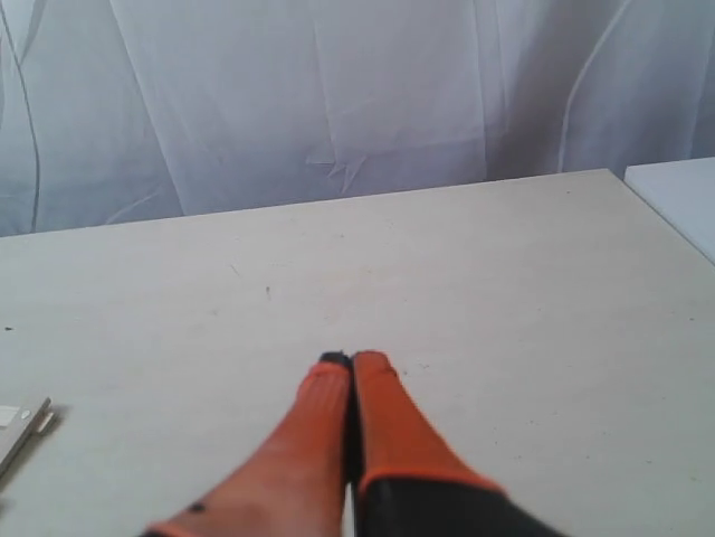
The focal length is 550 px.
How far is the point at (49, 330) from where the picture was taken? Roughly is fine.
Maybe 56cm.
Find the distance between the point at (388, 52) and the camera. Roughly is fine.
Roughly 75cm.
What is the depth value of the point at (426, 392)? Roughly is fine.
It's about 45cm away.
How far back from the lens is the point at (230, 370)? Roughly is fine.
That's 49cm.
